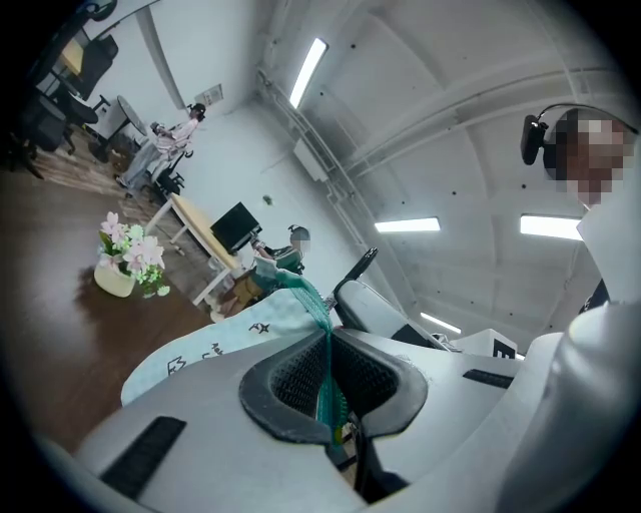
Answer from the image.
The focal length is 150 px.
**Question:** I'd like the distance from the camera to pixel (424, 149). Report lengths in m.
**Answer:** ~1.804m

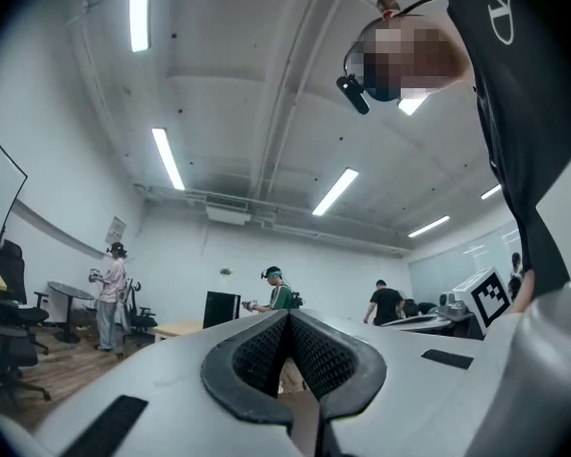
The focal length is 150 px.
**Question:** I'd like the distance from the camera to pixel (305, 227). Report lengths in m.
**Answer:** ~4.095m

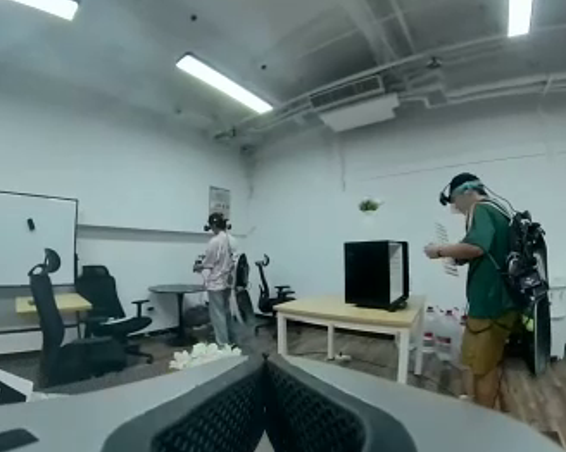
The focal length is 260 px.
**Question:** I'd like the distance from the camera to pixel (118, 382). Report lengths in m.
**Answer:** ~0.667m

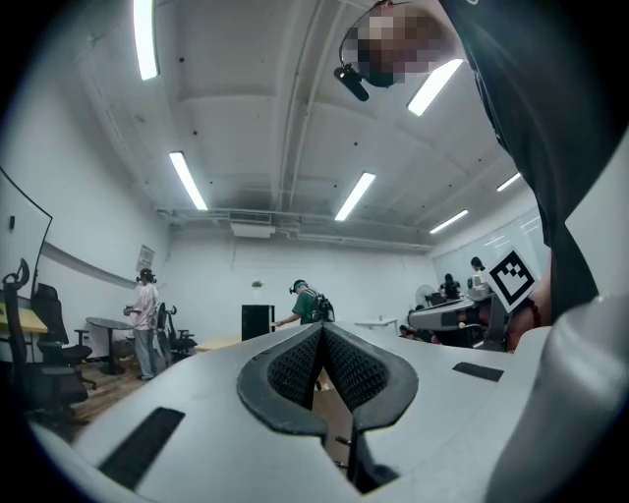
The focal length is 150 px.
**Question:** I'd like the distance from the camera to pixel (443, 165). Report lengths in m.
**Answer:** ~2.579m

